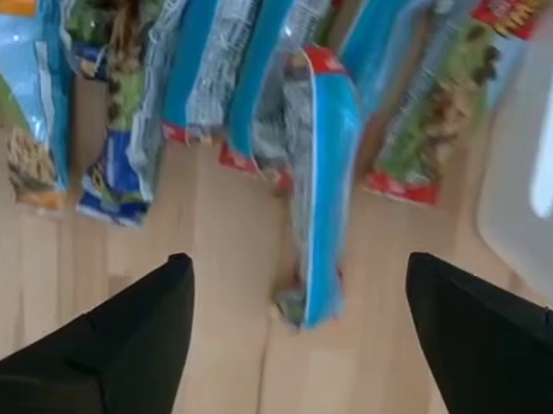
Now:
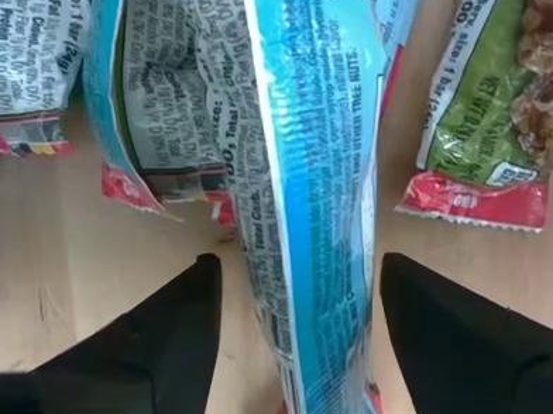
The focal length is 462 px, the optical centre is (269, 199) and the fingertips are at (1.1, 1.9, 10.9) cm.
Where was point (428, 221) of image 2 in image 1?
[378, 196]
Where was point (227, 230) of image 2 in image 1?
[282, 189]
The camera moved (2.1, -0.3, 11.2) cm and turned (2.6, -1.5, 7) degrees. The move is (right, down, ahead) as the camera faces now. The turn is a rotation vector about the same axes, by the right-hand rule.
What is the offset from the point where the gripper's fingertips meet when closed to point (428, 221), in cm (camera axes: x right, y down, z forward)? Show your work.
Match in image 1: (378, 196)
Lens distortion: small
With the camera's turn undone = (378, 196) rotated by (-2.6, 1.5, -7) degrees = (391, 203)
Parallax in x = 391 - 428 = -37 px
Pixels from centre = 391 - 269 = 122 px
Depth = (focal length × move right - pixels from centre × move ahead) / parallax = (462 × 2.1 - 122 × 11.2) / (-37) = (970.2 - 1366.4) / (-37) = -396.2 / (-37) = 10.7 cm
Right of the camera = (x - centre x) × depth / focal length = (428 - 269) × 10.7 / 462 = 3.7 cm
Down from the camera = (y - centre y) × depth / focal length = (221 - 199) × 10.7 / 462 = 0.5 cm
From the fingertips = (right, down, depth) - fingertips = (3.7, 0.5, 10.7) - (1.1, 1.9, 10.9) = (2.6, -1.4, -0.2) cm
Between the fingers? maybe
